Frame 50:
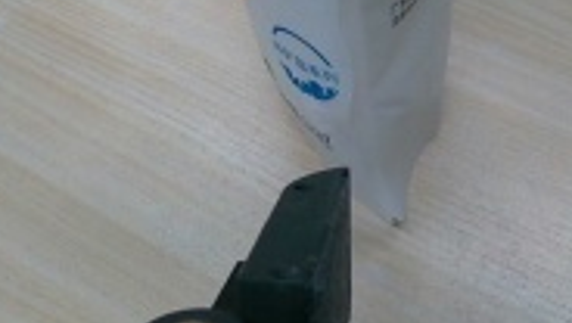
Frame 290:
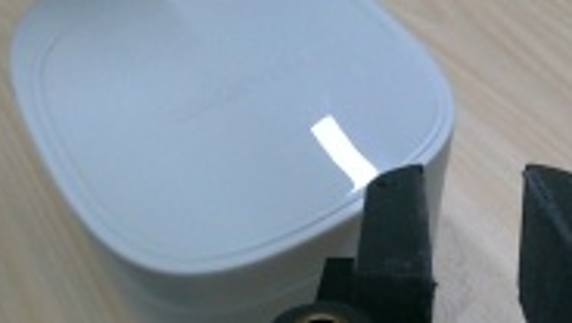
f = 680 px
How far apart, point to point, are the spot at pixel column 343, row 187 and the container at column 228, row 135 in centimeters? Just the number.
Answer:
2.4
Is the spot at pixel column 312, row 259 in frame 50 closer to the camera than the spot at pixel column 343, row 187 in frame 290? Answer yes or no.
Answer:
yes
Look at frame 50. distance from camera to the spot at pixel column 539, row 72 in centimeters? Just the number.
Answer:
18.2
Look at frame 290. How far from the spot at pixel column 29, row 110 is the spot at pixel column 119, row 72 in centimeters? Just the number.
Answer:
1.7
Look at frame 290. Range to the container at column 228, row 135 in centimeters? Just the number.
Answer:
12.7
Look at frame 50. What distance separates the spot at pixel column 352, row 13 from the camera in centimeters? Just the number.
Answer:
11.8
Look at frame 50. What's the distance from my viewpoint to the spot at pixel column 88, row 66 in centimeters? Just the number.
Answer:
21.2
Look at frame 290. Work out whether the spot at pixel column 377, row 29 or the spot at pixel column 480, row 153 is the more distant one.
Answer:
spot at pixel column 480, row 153
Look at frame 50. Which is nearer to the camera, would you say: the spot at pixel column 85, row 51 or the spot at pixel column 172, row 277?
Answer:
spot at pixel column 172, row 277
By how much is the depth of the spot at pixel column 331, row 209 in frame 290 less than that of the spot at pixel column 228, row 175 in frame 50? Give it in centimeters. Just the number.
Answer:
6.6
